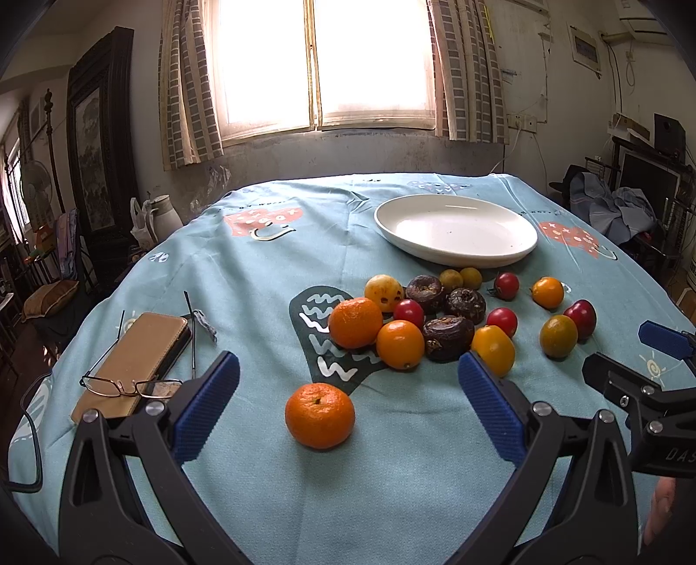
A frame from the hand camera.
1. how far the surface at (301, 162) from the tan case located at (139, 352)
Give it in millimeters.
1143 mm
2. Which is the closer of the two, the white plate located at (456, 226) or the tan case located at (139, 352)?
the tan case
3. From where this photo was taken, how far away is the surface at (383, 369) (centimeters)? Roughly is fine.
20 cm
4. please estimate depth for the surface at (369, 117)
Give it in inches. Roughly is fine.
42 in
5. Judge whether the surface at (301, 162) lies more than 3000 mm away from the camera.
nope
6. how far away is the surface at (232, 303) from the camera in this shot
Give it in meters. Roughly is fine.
0.28 m
